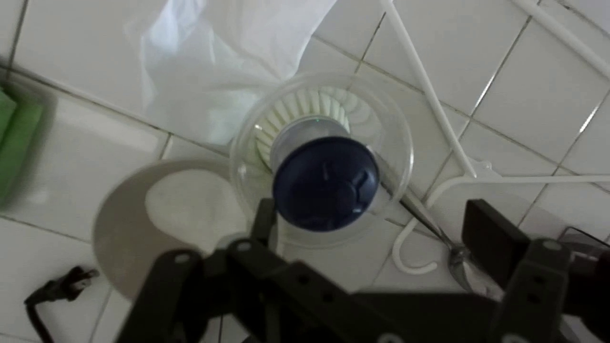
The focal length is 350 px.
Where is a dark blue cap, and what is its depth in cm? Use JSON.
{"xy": [327, 175], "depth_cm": 16.6}
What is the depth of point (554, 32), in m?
0.285
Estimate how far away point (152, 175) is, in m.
0.232
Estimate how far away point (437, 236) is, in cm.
32.2
